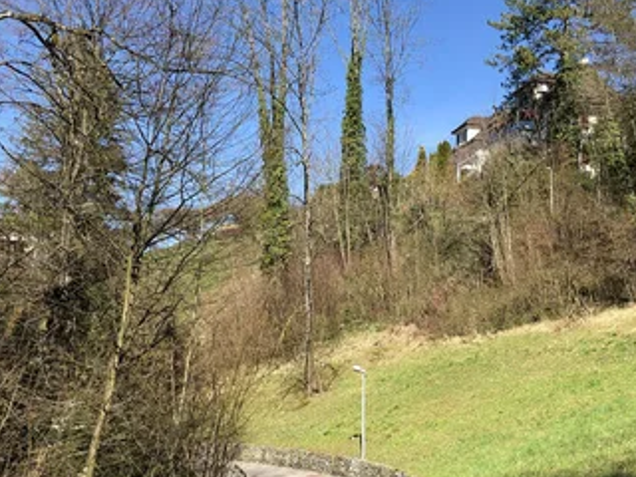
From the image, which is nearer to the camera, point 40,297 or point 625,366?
point 40,297

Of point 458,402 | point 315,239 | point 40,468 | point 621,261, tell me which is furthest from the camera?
point 315,239

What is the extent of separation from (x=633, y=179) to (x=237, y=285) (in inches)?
872

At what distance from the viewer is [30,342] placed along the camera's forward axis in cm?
1241

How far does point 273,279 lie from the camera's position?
40023 mm

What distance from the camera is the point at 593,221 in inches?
1307

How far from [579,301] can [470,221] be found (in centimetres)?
947

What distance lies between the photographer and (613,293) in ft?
103

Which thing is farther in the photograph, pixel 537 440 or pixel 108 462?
pixel 537 440

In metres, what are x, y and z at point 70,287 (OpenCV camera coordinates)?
(-4.07, 0.80, 13.49)

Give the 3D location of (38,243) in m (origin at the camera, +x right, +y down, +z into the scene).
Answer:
(-4.60, 0.08, 13.55)

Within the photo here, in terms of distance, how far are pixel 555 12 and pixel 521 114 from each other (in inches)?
240

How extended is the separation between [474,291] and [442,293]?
2.16 m

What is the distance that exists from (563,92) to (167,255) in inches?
1374

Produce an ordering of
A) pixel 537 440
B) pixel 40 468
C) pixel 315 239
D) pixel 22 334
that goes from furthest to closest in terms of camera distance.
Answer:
pixel 315 239 > pixel 537 440 > pixel 22 334 > pixel 40 468

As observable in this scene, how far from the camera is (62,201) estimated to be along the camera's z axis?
42.7 feet

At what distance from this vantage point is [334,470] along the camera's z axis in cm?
2608

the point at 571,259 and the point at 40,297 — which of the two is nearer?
the point at 40,297

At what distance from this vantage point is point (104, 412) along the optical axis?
1189 centimetres

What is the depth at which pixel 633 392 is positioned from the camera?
1855cm

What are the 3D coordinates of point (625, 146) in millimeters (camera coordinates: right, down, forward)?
(13988, -4206, 35187)

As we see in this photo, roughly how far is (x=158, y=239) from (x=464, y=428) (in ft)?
42.0

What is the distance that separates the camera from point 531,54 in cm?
4597
